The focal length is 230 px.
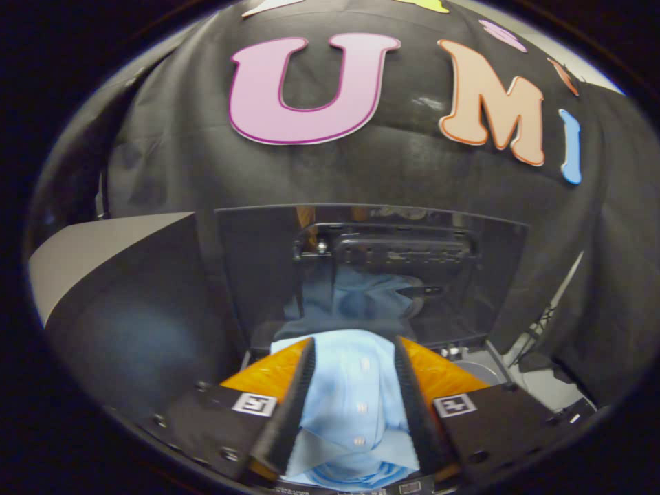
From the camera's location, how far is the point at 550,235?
406mm

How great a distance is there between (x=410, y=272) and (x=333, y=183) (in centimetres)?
23.9

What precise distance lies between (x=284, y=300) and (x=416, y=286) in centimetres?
14.4

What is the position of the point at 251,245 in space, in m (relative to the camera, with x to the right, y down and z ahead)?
(-0.076, -0.003, 0.209)

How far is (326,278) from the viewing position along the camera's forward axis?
0.735ft

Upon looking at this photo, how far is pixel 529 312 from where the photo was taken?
55.3cm

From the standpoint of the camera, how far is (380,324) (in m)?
0.25

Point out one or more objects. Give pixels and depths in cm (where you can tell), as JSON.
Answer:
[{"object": "lid", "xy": [262, 268], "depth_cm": 22.0}, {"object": "panel", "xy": [104, 247]}, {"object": "shirt", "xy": [351, 385]}, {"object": "machine", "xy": [496, 368], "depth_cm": 20.8}, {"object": "folded collar", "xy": [351, 474]}]

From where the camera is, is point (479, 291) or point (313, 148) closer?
point (479, 291)

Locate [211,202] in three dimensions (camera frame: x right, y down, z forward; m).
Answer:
(-0.239, -0.103, 0.397)

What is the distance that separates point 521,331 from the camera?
24.02 inches

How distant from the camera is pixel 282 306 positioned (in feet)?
0.79

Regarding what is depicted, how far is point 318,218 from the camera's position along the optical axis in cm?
20.1

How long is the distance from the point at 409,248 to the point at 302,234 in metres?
0.10

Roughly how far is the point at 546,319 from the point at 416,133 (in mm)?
1037

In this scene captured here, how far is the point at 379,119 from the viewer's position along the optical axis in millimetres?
314

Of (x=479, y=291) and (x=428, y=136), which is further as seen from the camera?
(x=428, y=136)

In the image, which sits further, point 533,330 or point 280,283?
point 533,330
